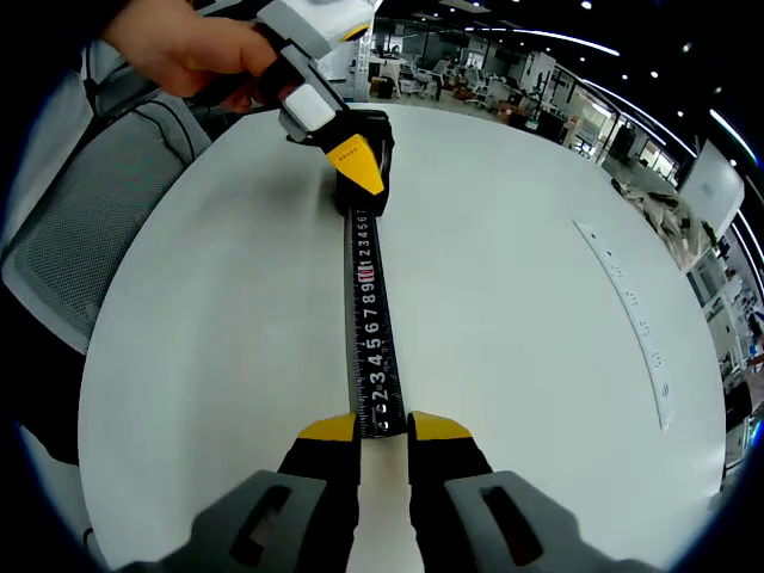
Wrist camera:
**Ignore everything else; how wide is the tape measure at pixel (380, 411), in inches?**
about 1.0 in

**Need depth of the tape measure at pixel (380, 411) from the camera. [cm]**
about 11.1 cm

